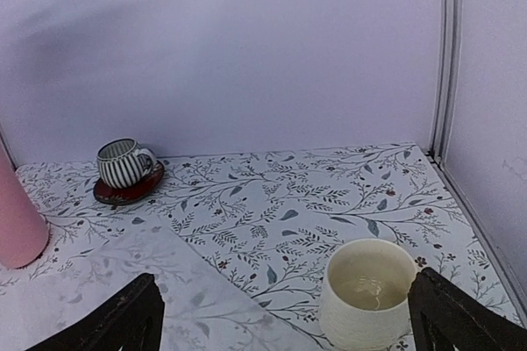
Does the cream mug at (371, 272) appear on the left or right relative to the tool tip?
right
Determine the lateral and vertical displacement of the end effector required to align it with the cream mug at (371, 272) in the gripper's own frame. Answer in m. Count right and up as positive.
[0.099, -0.175]
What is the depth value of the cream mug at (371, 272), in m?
0.300
